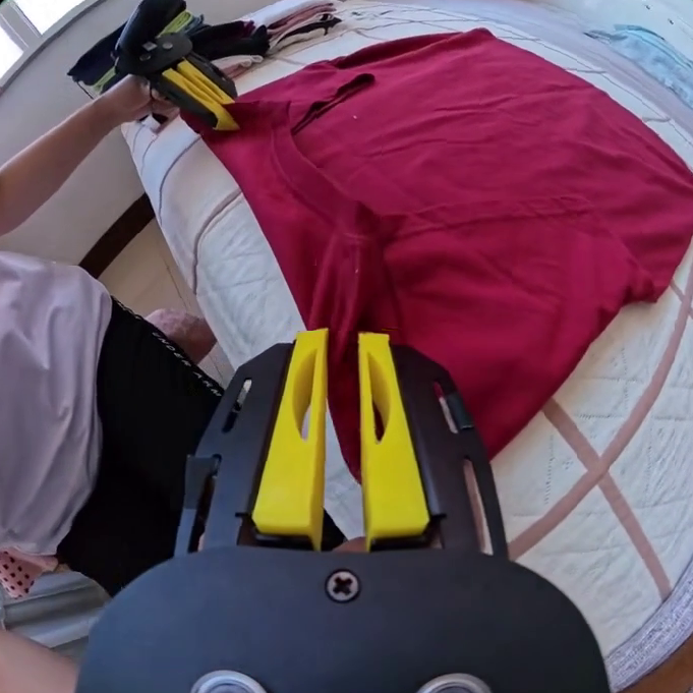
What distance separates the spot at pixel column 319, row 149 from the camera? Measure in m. 0.242 metres
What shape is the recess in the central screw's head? a cross
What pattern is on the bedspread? crossing pinkish-brown lines on white
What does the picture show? A person uses two black grippers with yellow jaws to handle a dark red garment spread on a bed, with more clothes piled at the far side.
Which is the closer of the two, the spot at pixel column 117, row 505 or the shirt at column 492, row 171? the shirt at column 492, row 171
